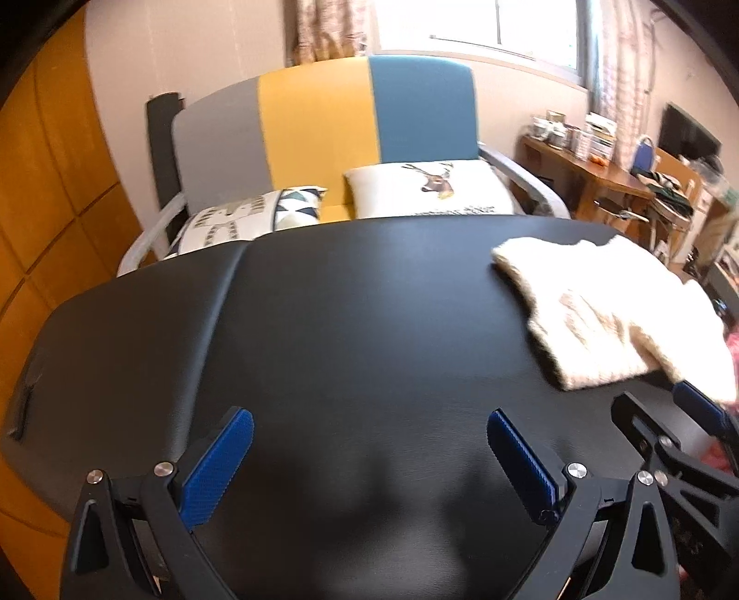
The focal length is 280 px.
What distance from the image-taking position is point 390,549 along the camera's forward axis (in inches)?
6.93

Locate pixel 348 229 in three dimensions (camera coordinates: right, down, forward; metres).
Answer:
(-0.036, -0.167, 0.477)

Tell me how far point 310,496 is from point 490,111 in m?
1.455

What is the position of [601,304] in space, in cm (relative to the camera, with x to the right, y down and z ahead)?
(26.2, -2.4, 24.2)

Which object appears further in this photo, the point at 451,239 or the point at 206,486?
the point at 451,239

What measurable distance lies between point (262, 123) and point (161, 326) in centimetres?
76.7

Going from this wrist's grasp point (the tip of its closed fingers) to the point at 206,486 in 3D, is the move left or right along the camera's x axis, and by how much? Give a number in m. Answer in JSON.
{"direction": "left", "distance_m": 0.051}

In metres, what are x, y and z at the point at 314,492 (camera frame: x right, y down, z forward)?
(-0.047, 0.145, 0.214)

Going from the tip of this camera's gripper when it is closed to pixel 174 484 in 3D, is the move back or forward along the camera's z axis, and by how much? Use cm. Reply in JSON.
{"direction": "back", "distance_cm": 7.2}

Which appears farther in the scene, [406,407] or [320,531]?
[406,407]

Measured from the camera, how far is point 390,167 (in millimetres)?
786

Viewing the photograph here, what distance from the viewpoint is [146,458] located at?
0.232 metres

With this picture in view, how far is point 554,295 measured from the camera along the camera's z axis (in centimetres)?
29.9

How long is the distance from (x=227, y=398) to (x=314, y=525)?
0.548ft

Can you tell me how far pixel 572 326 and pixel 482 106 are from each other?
1.209 m

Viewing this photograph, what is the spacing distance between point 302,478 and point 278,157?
94.9cm

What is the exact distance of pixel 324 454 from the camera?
236 mm

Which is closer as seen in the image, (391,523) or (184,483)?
(184,483)

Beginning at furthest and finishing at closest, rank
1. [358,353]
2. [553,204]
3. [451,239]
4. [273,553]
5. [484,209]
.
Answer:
1. [484,209]
2. [553,204]
3. [451,239]
4. [358,353]
5. [273,553]

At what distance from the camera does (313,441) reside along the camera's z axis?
0.805 ft

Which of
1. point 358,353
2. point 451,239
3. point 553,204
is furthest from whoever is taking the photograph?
point 553,204

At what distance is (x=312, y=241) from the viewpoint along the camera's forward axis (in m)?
0.463

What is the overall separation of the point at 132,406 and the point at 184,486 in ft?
1.152

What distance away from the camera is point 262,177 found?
0.843 metres

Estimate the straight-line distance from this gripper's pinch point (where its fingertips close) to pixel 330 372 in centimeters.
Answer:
16.8

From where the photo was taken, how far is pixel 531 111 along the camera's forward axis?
2.927ft

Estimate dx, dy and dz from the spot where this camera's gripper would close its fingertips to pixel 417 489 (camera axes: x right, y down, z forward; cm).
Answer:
(4.1, 10.2, 7.8)
